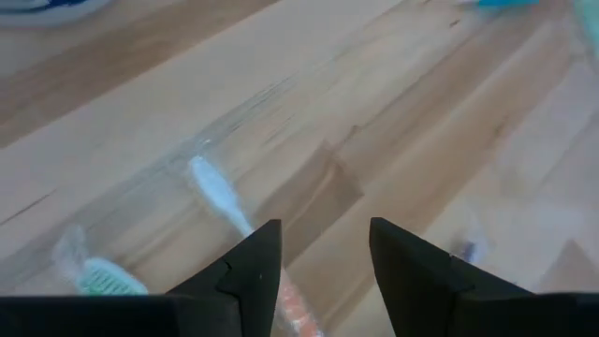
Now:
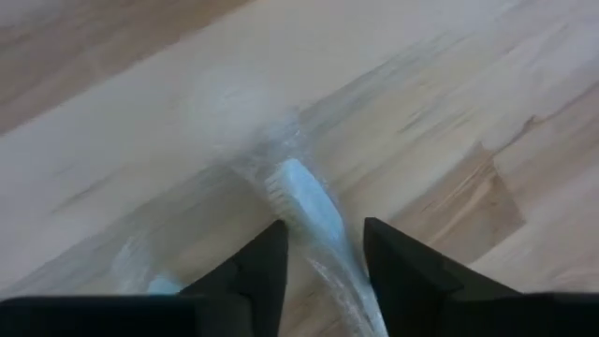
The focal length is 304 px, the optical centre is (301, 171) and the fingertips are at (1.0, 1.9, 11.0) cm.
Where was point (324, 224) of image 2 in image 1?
[225, 201]
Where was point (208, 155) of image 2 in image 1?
[140, 162]
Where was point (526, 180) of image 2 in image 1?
[360, 166]
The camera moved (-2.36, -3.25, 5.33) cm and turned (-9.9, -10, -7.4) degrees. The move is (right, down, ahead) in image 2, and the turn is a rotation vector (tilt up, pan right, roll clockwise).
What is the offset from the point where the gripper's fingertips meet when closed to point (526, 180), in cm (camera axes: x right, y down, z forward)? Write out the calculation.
Same point in image 1: (360, 166)
Lens distortion: small
Corrected for the turn = (360, 166) rotated by (9.9, 10, 7.4) degrees = (423, 123)
Disparity in x = 423 − 526 = -103 px
Pixels from centre = 423 − 301 = 122 px
Depth = (focal length × move right − pixels from centre × move ahead) ÷ disparity = (304 × (-2.36) − 122 × 5.33) ÷ (-103) = (-717.44 − 650.26) ÷ (-103) = -1367.7 ÷ (-103) = 13.3 cm
Right of the camera ≈ 10.0 cm
Down from the camera ≈ 0.4 cm
Offset = (right, down, depth) − fingertips = (10.0, 0.4, 13.3) − (1.0, 1.9, 11.0) = (9.0, -1.5, 2.3) cm
Would the fingertips close on that exact spot? no
